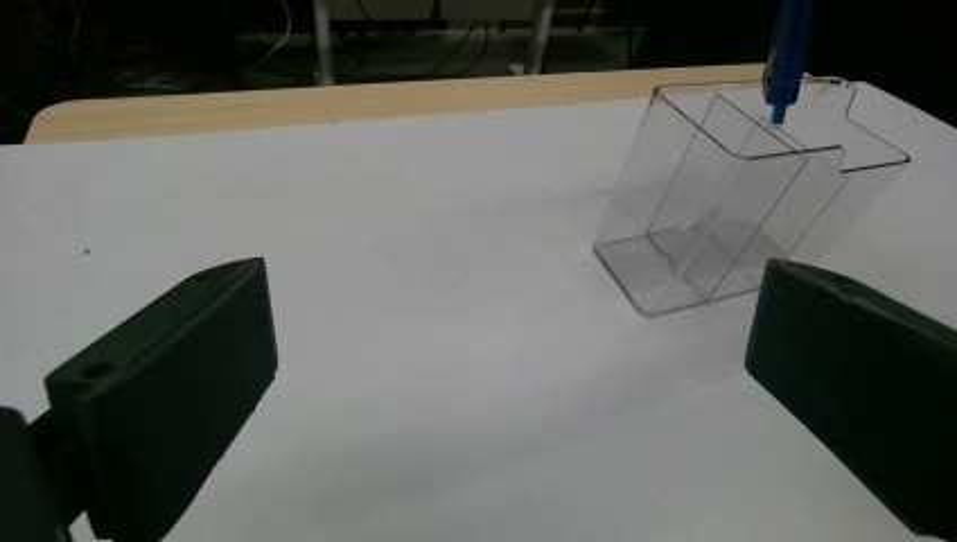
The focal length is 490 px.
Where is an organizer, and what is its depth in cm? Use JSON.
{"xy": [734, 204], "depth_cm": 21.5}
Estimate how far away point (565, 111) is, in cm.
41.8
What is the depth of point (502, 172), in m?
0.344
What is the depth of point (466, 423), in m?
0.211
